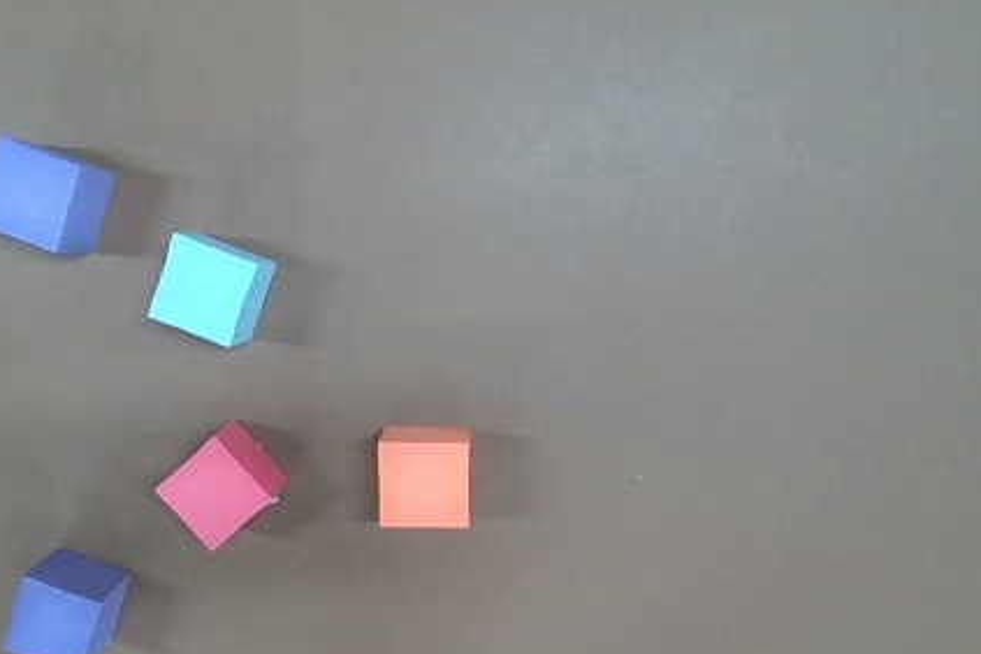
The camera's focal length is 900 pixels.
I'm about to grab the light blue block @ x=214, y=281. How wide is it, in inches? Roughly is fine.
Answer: 3in
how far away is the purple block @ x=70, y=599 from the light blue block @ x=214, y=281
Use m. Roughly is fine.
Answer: 0.25m
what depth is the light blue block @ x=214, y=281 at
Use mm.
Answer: 586mm
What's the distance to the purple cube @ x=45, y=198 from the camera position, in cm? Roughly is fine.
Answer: 58cm
